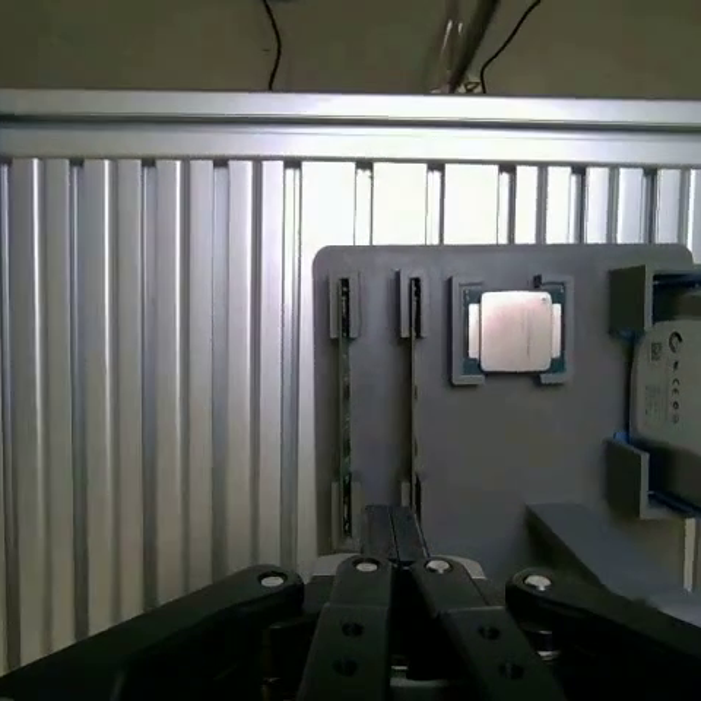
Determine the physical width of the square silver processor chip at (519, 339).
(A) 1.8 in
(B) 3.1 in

(A) 1.8 in

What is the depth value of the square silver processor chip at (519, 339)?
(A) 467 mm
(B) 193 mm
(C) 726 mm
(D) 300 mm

(D) 300 mm

